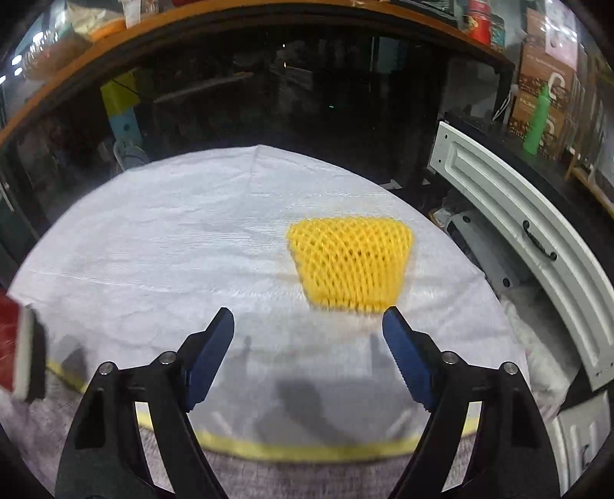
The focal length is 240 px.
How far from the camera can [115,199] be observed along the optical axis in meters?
0.302

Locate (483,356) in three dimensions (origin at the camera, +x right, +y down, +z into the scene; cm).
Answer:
(13.7, 8.4, 13.1)

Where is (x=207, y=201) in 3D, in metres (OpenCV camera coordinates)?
(-0.125, -0.058, 0.273)

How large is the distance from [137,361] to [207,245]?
5.20 inches

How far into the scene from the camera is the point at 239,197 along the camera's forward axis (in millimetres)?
273

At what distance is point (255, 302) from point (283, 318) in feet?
0.087

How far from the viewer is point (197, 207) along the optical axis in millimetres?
266

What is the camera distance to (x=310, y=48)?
4.303 feet

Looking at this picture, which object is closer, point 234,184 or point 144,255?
point 144,255

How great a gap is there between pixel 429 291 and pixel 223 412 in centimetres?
18.1

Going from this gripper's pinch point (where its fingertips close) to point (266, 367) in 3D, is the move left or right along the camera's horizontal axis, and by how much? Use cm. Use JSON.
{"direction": "left", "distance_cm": 2.8}

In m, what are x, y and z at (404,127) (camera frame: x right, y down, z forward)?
(0.508, -0.626, 1.041)

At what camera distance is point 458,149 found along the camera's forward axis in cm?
47.5

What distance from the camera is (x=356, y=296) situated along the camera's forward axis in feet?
0.534

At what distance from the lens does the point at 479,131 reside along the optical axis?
0.404 metres

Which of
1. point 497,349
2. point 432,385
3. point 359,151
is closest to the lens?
point 432,385

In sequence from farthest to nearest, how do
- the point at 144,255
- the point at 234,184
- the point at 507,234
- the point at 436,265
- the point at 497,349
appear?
the point at 507,234, the point at 234,184, the point at 144,255, the point at 436,265, the point at 497,349

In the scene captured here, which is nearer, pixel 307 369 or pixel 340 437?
pixel 340 437

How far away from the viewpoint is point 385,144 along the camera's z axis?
120.1cm

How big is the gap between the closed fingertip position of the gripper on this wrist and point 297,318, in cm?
4.4

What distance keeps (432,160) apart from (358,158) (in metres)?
0.801

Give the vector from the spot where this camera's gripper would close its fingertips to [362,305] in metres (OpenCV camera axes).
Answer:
(0.038, 0.005, 0.034)

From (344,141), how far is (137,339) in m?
1.418

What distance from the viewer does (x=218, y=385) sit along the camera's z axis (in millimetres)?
135

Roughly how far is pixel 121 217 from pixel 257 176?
21.8 centimetres

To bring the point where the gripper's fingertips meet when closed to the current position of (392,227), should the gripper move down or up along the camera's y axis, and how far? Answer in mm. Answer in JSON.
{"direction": "up", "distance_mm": 55}
